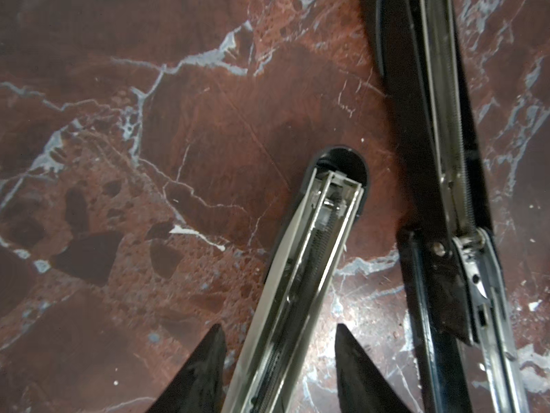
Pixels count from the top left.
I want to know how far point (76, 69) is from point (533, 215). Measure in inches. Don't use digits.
ten inches
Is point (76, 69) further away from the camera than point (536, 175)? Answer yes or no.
no
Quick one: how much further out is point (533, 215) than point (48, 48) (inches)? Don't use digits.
one inch
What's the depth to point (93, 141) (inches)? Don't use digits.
four inches
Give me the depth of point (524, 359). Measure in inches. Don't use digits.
five inches
